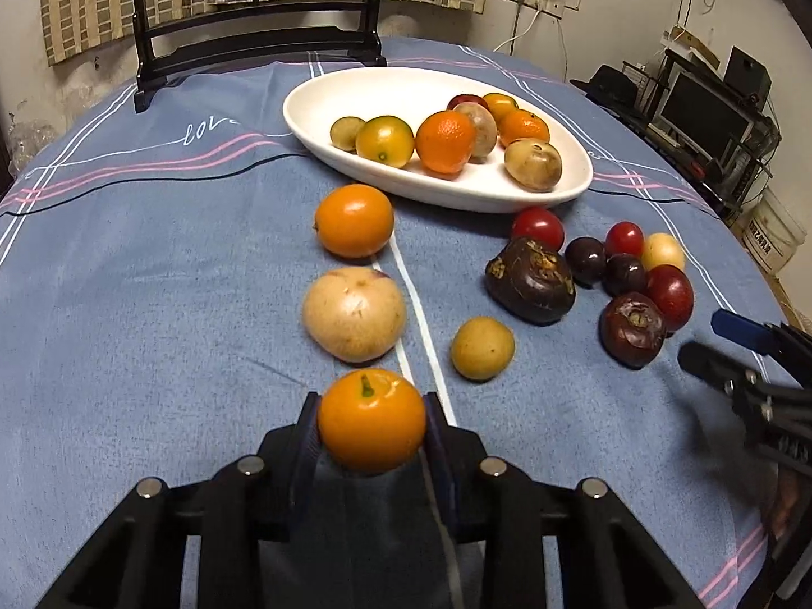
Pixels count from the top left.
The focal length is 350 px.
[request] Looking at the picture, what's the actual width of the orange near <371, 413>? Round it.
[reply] 3 centimeters.
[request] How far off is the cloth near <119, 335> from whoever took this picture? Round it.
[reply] 14 centimeters.
